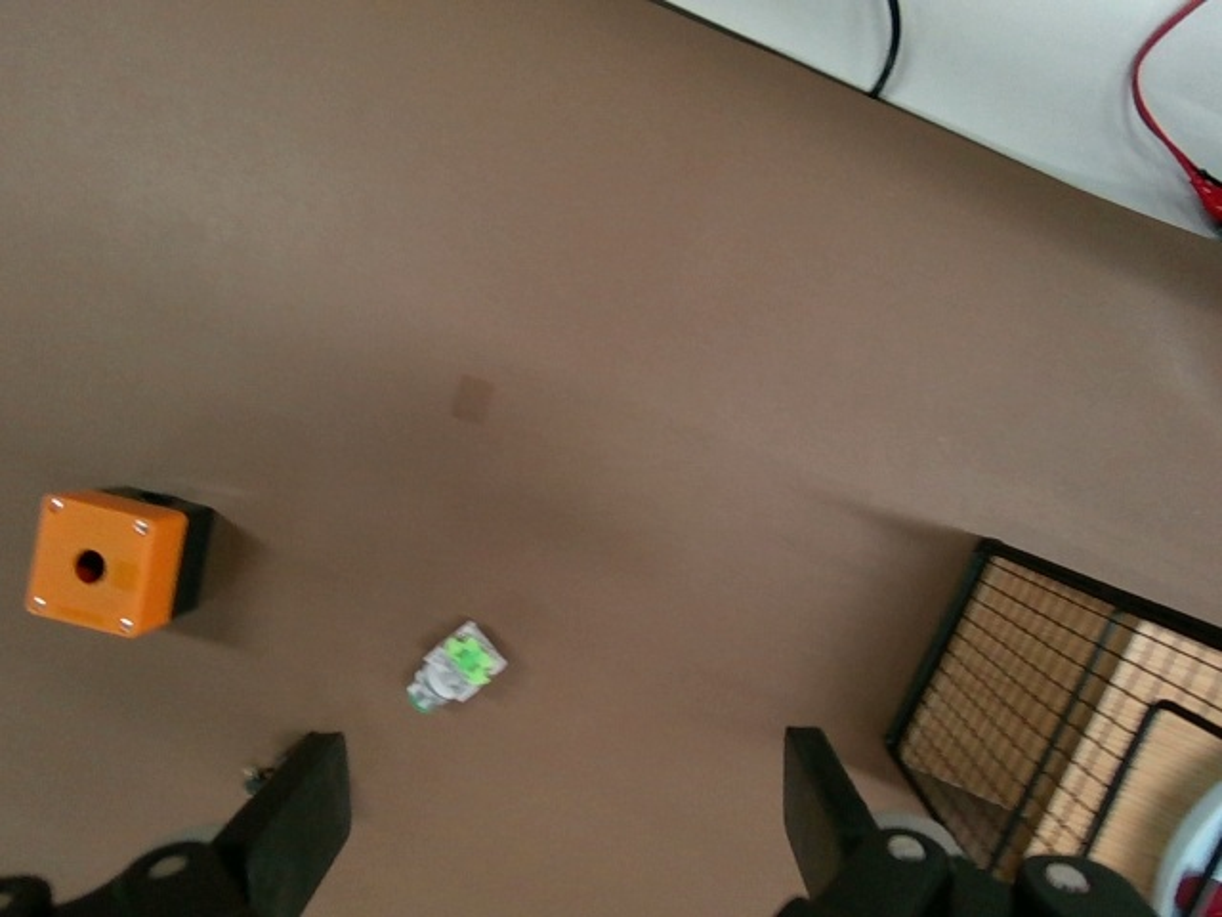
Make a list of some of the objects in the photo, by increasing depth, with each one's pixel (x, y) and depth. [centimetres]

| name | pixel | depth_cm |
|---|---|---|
| black wire basket | [1041, 826] | 33.9 |
| orange box | [121, 562] | 45.7 |
| small white green bottle | [466, 661] | 48.6 |

